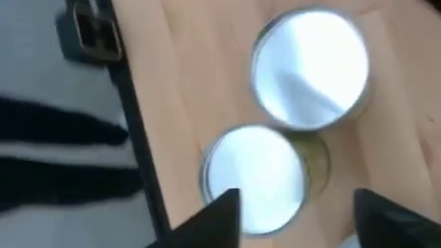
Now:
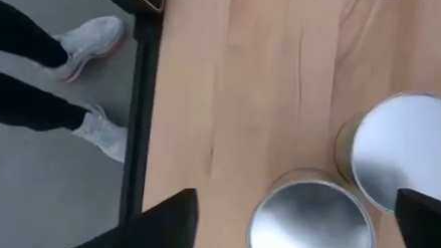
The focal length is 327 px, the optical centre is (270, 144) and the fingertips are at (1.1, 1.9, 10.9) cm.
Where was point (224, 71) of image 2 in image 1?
[184, 81]
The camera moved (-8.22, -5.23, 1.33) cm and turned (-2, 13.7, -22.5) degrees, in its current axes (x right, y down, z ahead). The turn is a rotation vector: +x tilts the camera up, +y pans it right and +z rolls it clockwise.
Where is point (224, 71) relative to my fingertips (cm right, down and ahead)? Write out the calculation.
Same point in image 1: (184, 81)
Lens distortion: small
Corrected for the turn = (184, 81) rotated by (2, -13.7, 22.5) degrees = (132, 16)
Parallax in x = 132 − 224 = -92 px
Pixels from centre = 132 − 270 = -138 px
Depth = (focal length × move right − pixels from centre × move ahead) / parallax = (327 × (-8.22) − (-138) × 1.33) / (-92) = (-2687.94 − (-183.54)) / (-92) = -2504.4 / (-92) = 27.2 cm
Right of the camera = (x − centre x) × depth / focal length = (224 − 270) × 27.2 / 327 = -3.8 cm
Down from the camera = (y − centre y) × depth / focal length = (71 − 144) × 27.2 / 327 = -6.1 cm
Offset = (right, down, depth) − fingertips = (-3.8, -6.1, 27.2) − (1.1, 1.9, 10.9) = (-4.9, -8.0, 16.3) cm
Between the fingers? no
